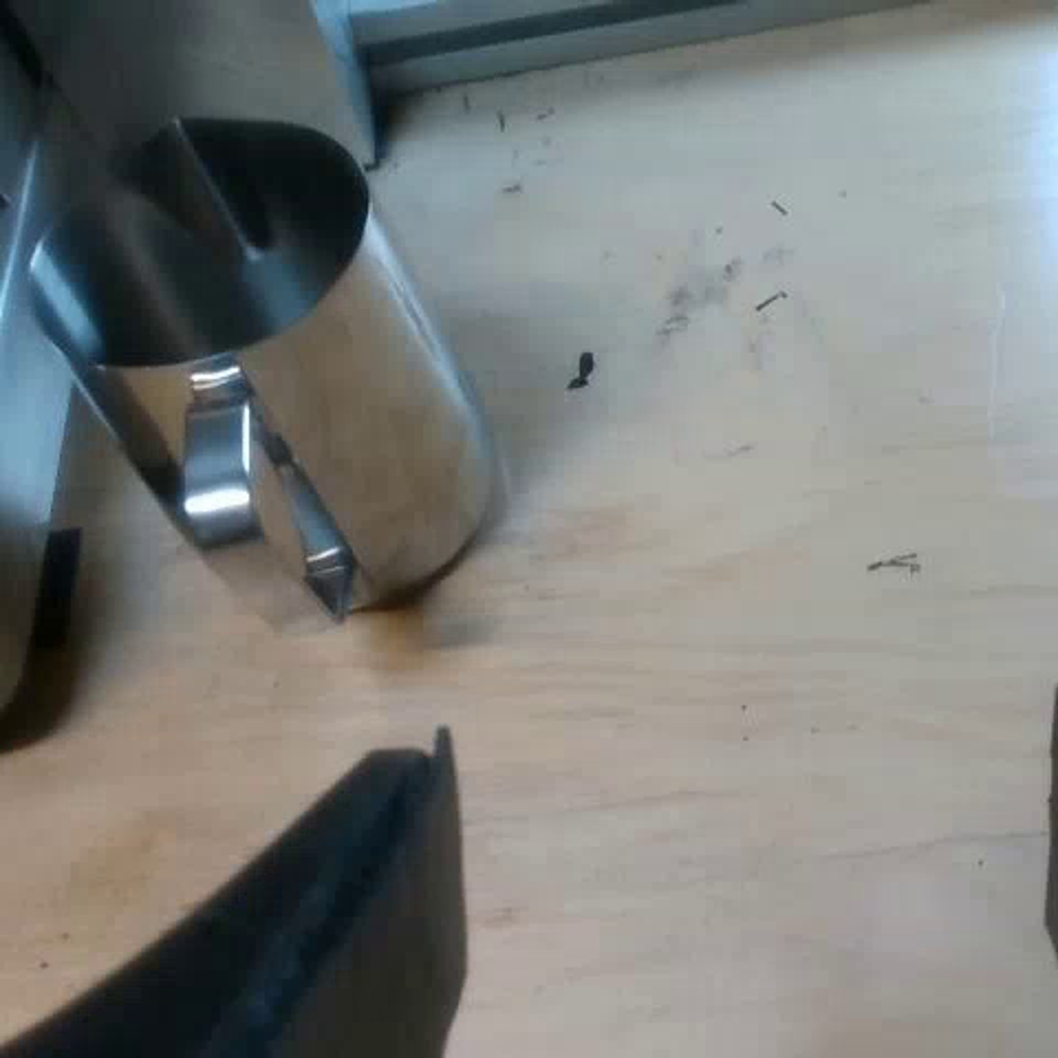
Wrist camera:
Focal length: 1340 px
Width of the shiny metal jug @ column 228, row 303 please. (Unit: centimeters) 6.8 cm.
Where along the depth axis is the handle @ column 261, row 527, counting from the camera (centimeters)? 25.5 cm.
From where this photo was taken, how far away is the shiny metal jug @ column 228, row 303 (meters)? 0.317 m.
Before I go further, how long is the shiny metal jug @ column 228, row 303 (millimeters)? 115 mm.
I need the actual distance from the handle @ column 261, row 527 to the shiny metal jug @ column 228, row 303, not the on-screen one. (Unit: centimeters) 8.7 cm.
